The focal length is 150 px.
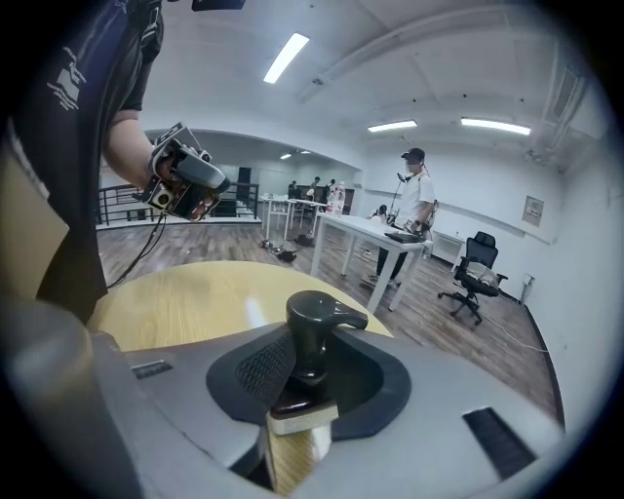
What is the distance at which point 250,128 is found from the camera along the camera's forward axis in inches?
115.58

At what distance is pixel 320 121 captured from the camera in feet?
11.942

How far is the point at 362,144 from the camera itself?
15.219ft

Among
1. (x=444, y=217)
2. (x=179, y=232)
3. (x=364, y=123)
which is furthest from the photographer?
(x=364, y=123)

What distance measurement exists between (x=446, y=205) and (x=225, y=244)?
17.470 ft

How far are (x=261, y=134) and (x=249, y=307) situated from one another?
14.081ft

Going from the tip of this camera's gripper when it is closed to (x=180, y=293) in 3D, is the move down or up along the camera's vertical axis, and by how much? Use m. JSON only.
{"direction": "down", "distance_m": 0.043}

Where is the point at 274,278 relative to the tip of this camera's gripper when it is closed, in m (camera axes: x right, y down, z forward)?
(-0.086, 0.028, 0.274)

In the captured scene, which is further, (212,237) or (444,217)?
(444,217)

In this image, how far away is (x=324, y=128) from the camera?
12.440 feet

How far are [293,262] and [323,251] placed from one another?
772 millimetres

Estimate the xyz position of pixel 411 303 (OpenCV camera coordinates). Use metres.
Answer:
(1.258, 0.694, 1.552)

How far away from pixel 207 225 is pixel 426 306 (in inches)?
177.38

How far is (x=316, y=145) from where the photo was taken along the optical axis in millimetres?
3940

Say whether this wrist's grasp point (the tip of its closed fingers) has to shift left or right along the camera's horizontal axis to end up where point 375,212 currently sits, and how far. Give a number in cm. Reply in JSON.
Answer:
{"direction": "right", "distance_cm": 198.1}

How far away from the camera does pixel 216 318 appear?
219 millimetres

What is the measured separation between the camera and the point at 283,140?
3.461 meters

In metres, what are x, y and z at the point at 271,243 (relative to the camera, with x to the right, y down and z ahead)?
(-0.671, -0.075, 2.544)

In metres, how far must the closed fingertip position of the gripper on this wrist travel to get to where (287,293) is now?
0.232

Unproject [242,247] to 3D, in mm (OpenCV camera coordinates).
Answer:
(-1155, -6, 2404)

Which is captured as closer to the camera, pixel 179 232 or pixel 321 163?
pixel 179 232

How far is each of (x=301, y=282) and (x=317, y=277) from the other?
5.014ft

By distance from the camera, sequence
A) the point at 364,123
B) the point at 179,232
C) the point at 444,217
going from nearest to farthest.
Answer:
the point at 179,232, the point at 444,217, the point at 364,123

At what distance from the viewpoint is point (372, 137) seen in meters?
4.371

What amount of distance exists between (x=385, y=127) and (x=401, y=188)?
2.082m

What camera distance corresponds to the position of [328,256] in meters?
2.580

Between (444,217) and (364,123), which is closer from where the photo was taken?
(444,217)
